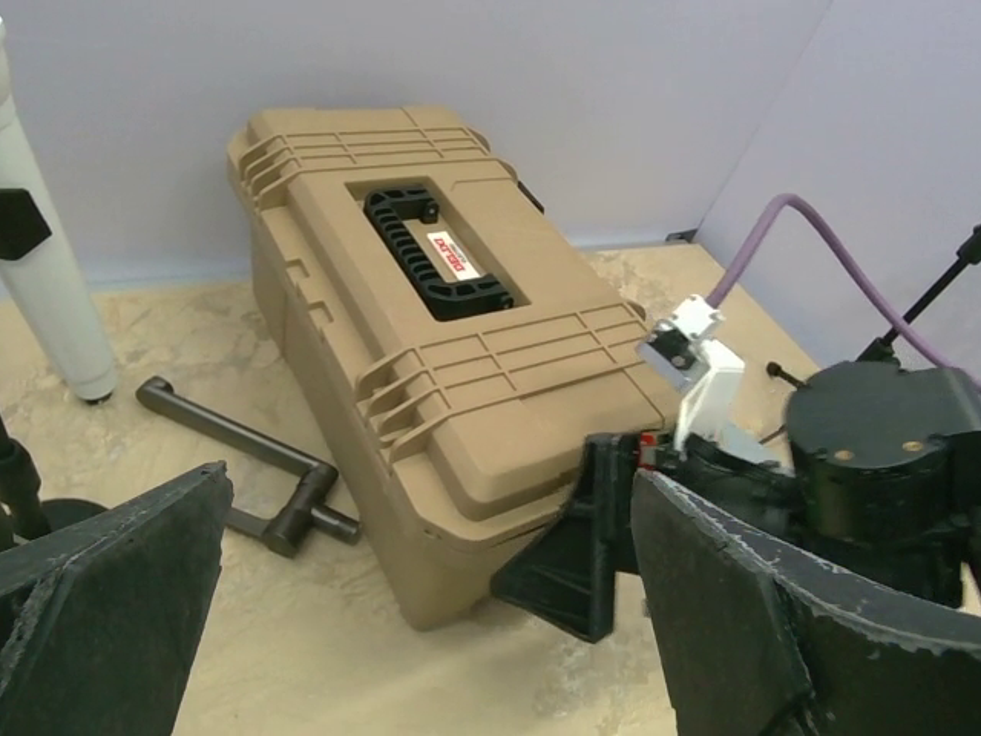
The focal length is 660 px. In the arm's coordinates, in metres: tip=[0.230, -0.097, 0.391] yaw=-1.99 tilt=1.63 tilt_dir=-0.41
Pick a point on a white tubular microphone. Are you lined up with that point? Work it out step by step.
White tubular microphone: pixel (42, 296)
Going straight down, the gripper lands: below the image
Error right in the image ≈ -0.172 m
Error up in the image ≈ 0.161 m
Image right, in the arm's axes = (cos(yaw), sin(yaw)) = (cos(-1.99), sin(-1.99)) = (-0.407, -0.913)
Image up, in the arm's axes = (-sin(yaw), cos(yaw)) = (0.913, -0.407)
Move = error right × image right + error up × image up = -0.172 × (-0.407, -0.913) + 0.161 × (0.913, -0.407) = (0.217, 0.092) m
New position = tip + move = (0.230, -0.097) + (0.217, 0.092) = (0.447, -0.005) m
Length of the move = √(0.217² + 0.092²) = 0.236 m
Lined up (within 0.02 m)? 0.236 ≥ 0.02, so no
